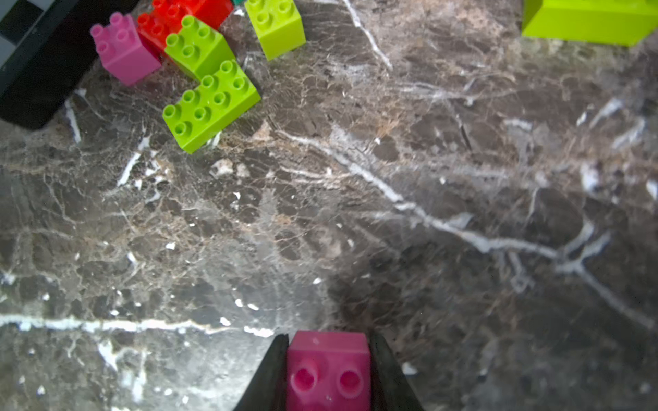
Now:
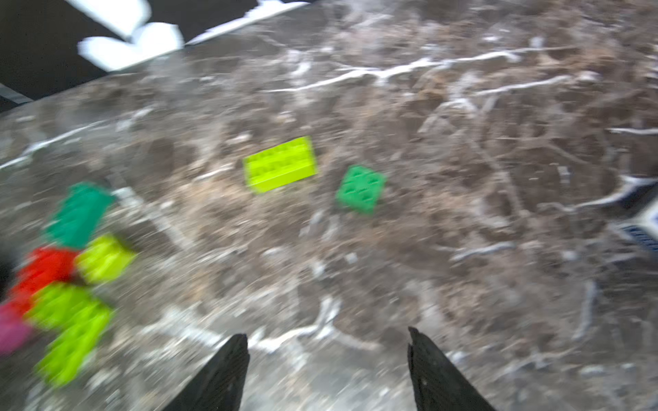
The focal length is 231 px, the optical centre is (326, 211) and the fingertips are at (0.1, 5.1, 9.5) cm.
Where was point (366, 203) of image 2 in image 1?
out of view
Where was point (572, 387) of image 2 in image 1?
out of view
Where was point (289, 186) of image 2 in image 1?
[575, 46]
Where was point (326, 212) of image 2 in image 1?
[628, 107]
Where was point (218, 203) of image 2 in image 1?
[449, 25]
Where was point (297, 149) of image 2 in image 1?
out of view
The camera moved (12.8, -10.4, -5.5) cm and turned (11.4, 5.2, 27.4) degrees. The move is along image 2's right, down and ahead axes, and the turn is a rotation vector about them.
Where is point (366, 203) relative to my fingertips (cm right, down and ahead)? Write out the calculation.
Same point in image 1: out of view, so can't triangulate
Depth ~ 20.0 cm
Right of the camera = (x - centre x) * depth / focal length = (366 - 326) * 20.0 / 231 = 3.5 cm
Down from the camera = (y - centre y) * depth / focal length = (203 - 211) * 20.0 / 231 = -0.7 cm
From the fingertips = (right, down, depth) - fingertips = (3.5, -0.7, 20.0) - (0.1, 5.1, 9.5) = (3.4, -5.8, 10.5) cm
Would the fingertips close on that exact spot? no
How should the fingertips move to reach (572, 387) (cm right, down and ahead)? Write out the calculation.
Same point in image 1: out of view, so can't triangulate
Depth ~ 15.7 cm
Right of the camera ~ 16.9 cm
Down from the camera ~ 11.3 cm
From the fingertips = (right, down, depth) - fingertips = (16.9, 11.3, 15.7) - (0.1, 5.1, 9.5) = (16.8, 6.2, 6.2) cm
Would the fingertips close on that exact spot? no
